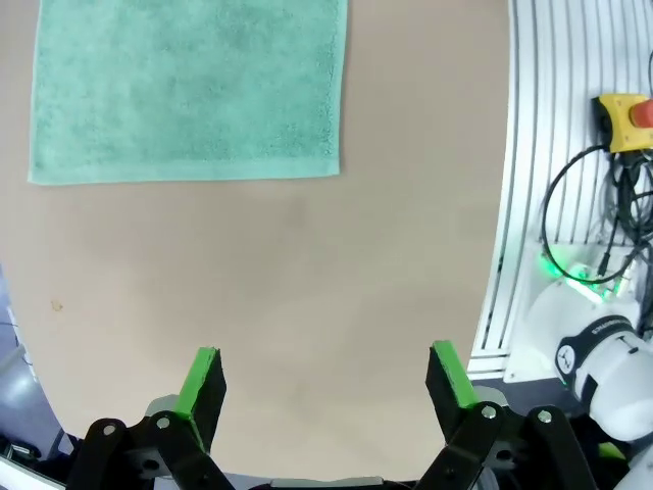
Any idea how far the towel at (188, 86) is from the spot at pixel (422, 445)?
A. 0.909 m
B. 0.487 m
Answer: B
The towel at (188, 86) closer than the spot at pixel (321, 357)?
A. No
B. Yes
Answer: B
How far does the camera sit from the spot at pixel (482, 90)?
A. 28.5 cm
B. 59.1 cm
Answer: A
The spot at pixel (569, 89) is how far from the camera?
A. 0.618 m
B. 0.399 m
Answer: B
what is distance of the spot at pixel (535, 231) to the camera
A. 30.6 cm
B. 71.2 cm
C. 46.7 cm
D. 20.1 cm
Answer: C
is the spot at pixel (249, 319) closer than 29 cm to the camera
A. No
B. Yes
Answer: A
